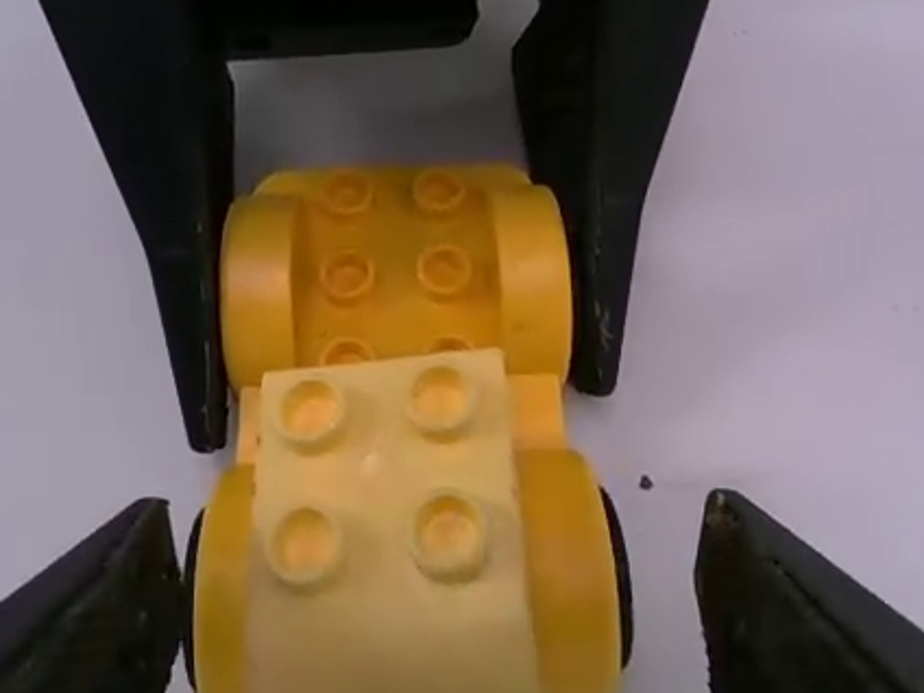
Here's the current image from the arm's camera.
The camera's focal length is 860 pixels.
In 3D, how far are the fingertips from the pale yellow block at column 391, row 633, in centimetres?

roughly 1.3 centimeters

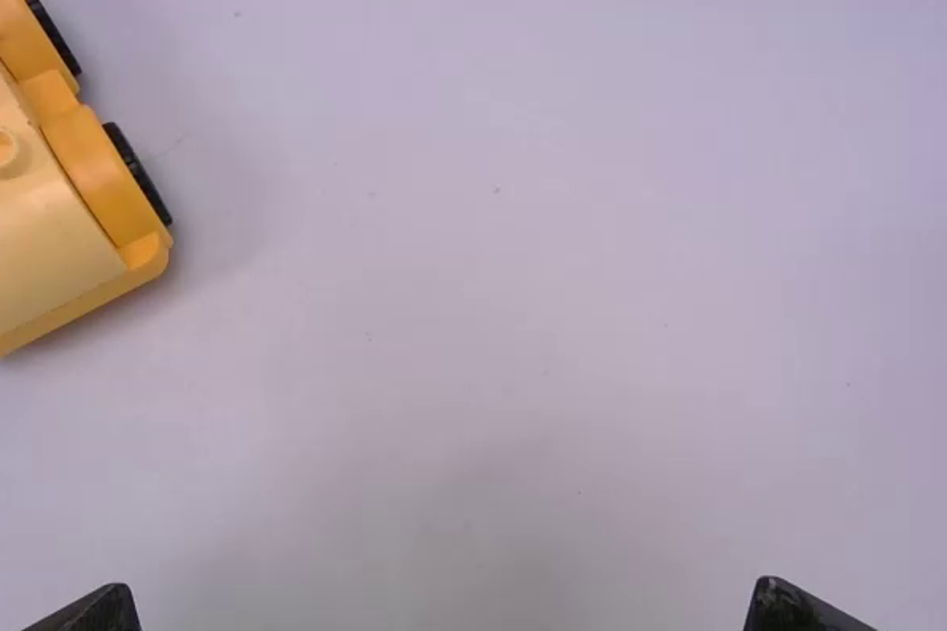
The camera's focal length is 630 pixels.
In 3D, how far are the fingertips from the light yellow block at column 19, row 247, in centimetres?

roughly 11.1 centimeters

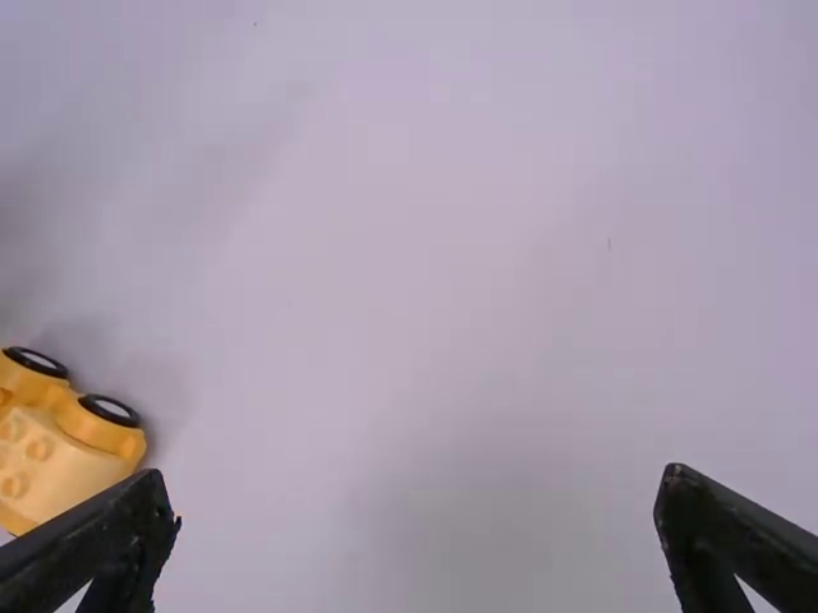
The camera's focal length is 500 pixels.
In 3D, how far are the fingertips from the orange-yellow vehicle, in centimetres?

roughly 18.0 centimeters

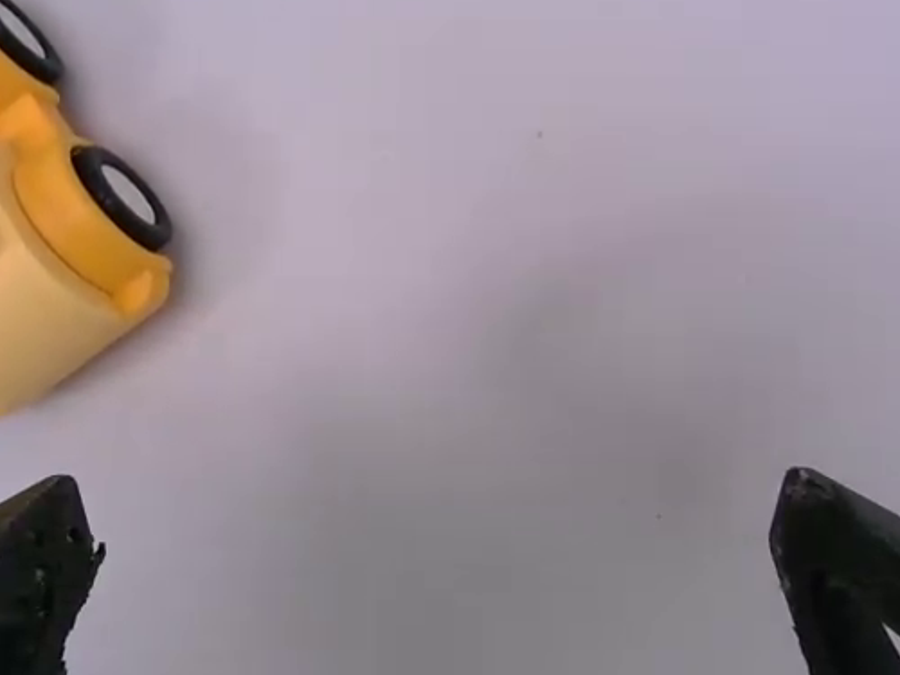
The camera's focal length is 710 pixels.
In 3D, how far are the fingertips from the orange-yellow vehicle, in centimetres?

roughly 9.4 centimeters

